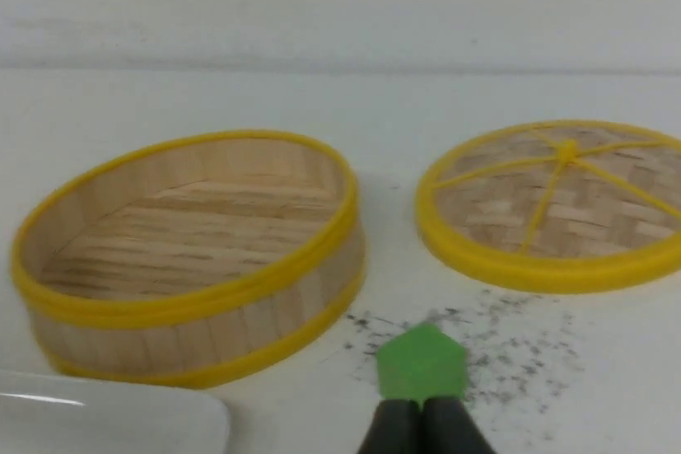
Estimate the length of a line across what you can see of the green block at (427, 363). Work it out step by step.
Actual span ≈ 4.7 cm
Opposite edges: (377, 368), (466, 360)
Span in pixels = √((466 - 377)² + (368 - 360)²) = 89 px
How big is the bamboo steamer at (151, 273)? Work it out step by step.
Actual span ≈ 20.1 cm
Opposite edges: (26, 307), (358, 218)
Span in pixels = √((358 - 26)² + (307 - 218)²) = 344 px
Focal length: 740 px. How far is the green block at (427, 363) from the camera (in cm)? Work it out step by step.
Distance = focal length × actual span / span in pixels = 740 × 4.7 / 89 = 39.1 cm
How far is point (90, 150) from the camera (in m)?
0.734
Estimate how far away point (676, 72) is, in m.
0.725
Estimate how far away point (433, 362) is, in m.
0.378
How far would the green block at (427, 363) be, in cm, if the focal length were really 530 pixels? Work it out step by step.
Distance = focal length × actual span / span in pixels = 530 × 4.7 / 89 = 28.0 cm
